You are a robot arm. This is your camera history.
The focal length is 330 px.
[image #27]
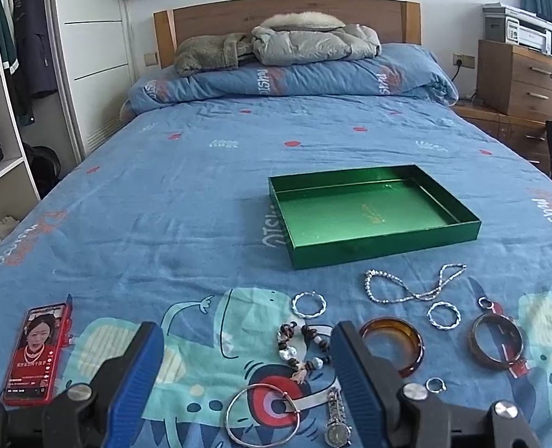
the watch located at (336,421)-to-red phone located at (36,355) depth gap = 5.0 centimeters.
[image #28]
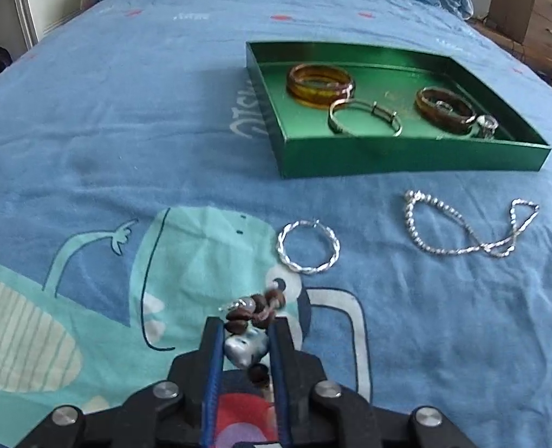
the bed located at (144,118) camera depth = 29.2 centimeters.
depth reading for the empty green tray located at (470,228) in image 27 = 43.9 centimeters.
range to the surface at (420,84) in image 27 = 137.0 centimeters.
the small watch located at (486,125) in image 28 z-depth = 29.1 centimeters.
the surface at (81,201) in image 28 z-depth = 22.2 centimeters.
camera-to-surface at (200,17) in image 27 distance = 163.2 centimeters.
